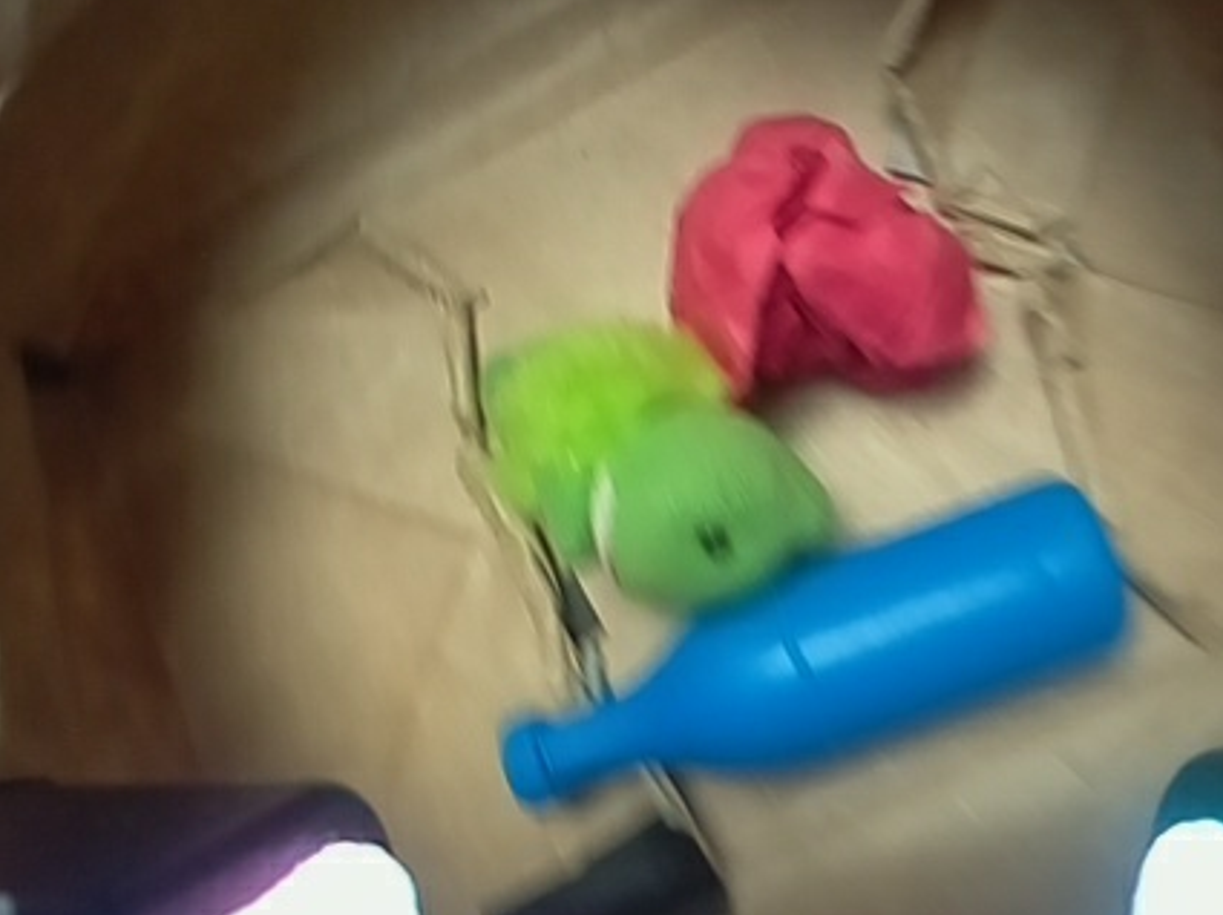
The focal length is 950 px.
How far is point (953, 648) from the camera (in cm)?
15.3
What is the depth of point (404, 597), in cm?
18.5
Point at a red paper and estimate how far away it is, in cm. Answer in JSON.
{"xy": [821, 269], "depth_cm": 15.1}
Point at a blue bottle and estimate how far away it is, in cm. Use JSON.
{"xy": [835, 640], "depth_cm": 15.4}
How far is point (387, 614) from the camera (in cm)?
18.5
